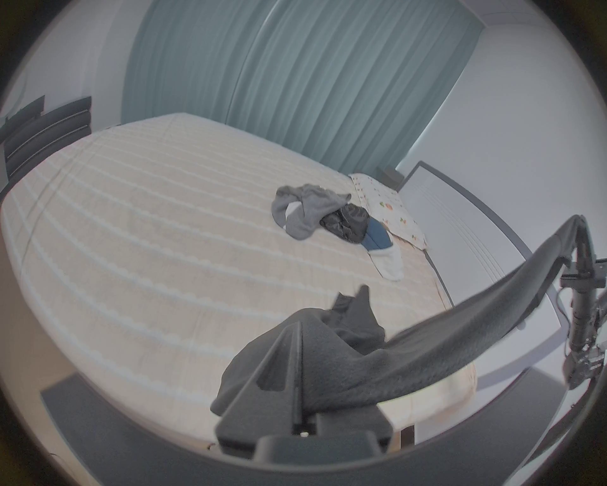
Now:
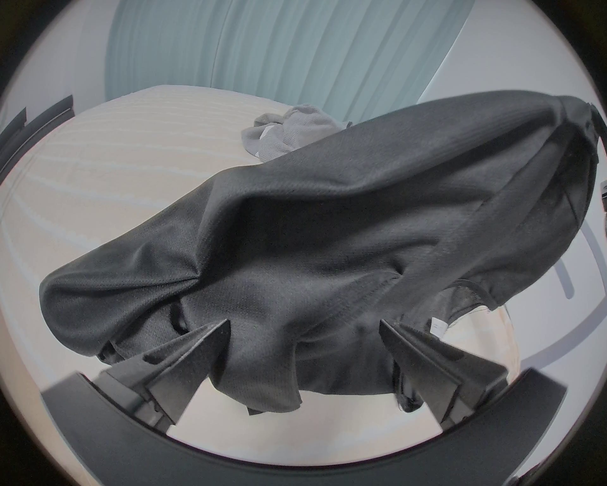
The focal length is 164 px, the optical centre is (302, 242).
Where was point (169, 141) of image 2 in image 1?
[218, 207]
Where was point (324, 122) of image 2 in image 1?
[331, 204]
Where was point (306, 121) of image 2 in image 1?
[319, 206]
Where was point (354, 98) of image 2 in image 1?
[353, 147]
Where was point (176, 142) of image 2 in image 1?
[224, 210]
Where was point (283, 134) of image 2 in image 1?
[303, 217]
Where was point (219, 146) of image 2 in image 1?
[257, 217]
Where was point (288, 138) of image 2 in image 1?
[307, 220]
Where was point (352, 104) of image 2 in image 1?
[351, 151]
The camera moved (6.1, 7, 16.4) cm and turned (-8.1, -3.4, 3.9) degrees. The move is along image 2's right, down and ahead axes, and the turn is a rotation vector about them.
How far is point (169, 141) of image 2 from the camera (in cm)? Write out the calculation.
In image 1: (218, 207)
Lens distortion: too large to triangulate
Estimated depth ~ 24.5 cm
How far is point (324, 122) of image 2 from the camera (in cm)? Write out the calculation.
In image 1: (331, 204)
Lens distortion: too large to triangulate
Estimated depth ~ 31.0 cm
